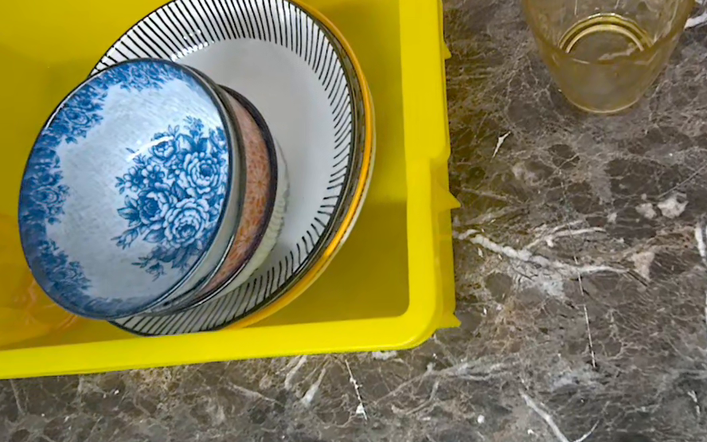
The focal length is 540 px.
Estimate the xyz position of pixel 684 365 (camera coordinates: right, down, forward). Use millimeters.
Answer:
(178, 74, 267)

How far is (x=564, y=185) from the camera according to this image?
0.31 m

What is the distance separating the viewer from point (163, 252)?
0.32 metres

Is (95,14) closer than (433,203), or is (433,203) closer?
(433,203)

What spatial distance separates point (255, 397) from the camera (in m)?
0.37

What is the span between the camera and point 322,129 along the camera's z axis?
338mm

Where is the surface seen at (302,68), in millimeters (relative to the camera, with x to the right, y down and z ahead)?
(-30, -92, 350)

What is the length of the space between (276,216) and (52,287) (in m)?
0.10

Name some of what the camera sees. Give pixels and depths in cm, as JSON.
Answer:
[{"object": "amber cup", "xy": [611, 11], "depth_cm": 30.4}]

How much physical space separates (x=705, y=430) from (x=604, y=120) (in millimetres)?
169

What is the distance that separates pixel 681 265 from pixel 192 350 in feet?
0.84

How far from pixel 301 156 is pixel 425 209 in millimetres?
126

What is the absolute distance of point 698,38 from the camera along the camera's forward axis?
287 millimetres

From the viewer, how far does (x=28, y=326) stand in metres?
0.40

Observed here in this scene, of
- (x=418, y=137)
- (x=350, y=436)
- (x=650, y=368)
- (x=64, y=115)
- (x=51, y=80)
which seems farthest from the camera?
(x=51, y=80)

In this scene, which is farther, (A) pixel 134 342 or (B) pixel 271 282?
(B) pixel 271 282

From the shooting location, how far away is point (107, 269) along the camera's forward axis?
0.31 metres

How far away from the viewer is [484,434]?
30.7 cm
